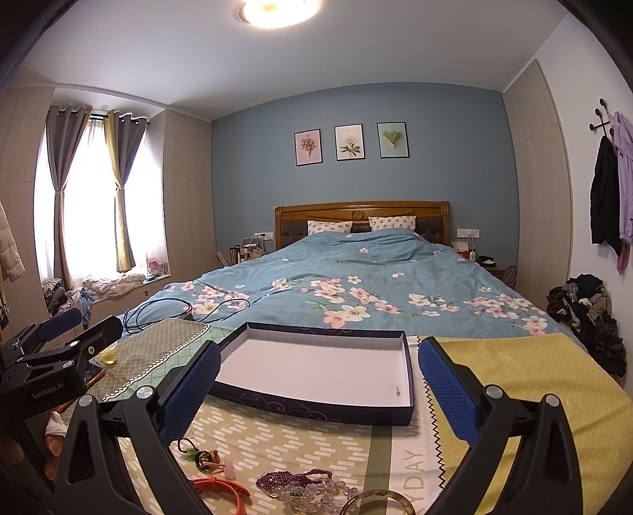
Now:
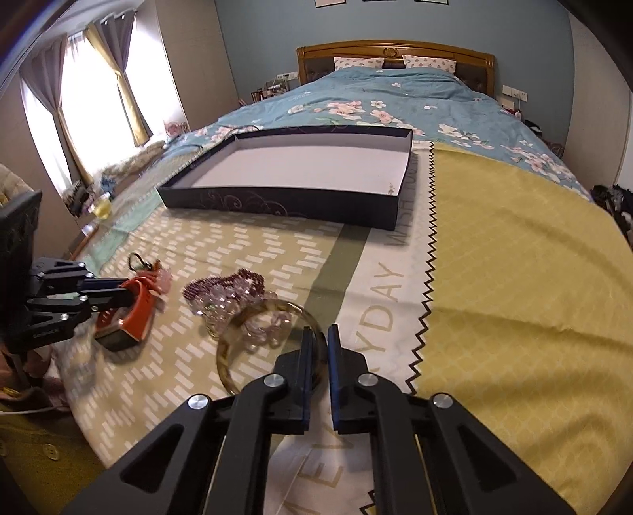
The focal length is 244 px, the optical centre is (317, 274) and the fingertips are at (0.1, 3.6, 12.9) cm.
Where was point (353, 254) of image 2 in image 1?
[385, 448]
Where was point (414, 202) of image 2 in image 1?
[416, 399]
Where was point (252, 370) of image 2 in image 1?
out of view
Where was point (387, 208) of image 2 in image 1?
[404, 414]
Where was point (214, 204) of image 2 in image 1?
[254, 403]
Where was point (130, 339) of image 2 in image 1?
out of view
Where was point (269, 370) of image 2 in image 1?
out of view
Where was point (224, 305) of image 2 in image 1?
[316, 495]
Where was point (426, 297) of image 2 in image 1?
[440, 464]
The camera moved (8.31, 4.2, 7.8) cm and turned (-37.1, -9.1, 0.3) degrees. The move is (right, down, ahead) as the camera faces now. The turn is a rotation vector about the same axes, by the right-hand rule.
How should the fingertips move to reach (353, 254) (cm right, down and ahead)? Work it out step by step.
Same point in image 1: (385, 448)
Lens distortion: too large to triangulate
Depth by eye ≈ 17.4 cm
Right of the camera = (x - centre x) * depth / focal length = (353 - 317) * 17.4 / 244 = 2.6 cm
Down from the camera = (y - centre y) * depth / focal length = (254 - 274) * 17.4 / 244 = -1.4 cm
From the fingertips = (right, down, depth) - fingertips = (2.6, -1.4, 17.4) - (0.1, 3.6, 12.9) = (2.5, -5.0, 4.5) cm
Between the fingers? no
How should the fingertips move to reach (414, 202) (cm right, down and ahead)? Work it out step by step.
Same point in image 1: (416, 399)
Lens distortion: too large to triangulate
Depth by eye ≈ 20.8 cm
Right of the camera ≈ 9.0 cm
Down from the camera ≈ -6.7 cm
From the fingertips = (right, down, depth) - fingertips = (9.0, -6.7, 20.8) - (0.1, 3.6, 12.9) = (8.9, -10.3, 7.9) cm
Between the fingers? no
